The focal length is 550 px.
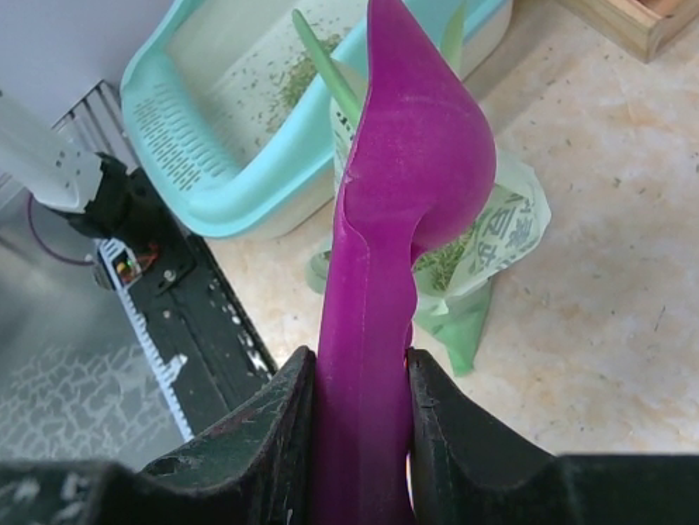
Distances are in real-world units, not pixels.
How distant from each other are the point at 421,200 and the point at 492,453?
87mm

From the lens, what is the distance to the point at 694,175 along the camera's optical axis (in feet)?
1.624

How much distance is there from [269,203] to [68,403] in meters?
0.398

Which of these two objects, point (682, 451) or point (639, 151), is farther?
point (639, 151)

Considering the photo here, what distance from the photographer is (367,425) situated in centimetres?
11.6

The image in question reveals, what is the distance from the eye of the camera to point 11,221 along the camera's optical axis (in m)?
0.889

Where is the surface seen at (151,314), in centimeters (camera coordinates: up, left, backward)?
(-6.6, 24.9, -70.7)

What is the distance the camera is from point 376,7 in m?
0.185

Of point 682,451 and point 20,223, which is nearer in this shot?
point 682,451

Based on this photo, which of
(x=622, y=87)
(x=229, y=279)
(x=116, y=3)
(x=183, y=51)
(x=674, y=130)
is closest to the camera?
(x=674, y=130)

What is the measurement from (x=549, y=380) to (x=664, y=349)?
0.102 metres

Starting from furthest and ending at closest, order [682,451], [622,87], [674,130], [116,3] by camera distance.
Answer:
[116,3], [622,87], [674,130], [682,451]

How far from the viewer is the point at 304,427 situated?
0.350 feet

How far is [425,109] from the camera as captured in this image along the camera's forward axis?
158mm

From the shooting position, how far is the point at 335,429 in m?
0.116

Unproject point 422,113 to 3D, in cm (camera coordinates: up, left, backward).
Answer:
(4.2, -2.1, -15.8)

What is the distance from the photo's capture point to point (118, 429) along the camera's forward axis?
67.1 centimetres

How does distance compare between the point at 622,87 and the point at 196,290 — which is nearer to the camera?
the point at 622,87

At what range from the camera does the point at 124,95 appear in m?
0.695

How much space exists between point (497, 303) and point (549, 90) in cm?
23.8

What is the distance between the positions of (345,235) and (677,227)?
45.7cm

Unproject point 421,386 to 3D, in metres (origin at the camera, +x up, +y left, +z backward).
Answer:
(-0.026, -0.015, -0.113)

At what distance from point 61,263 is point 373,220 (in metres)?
0.783
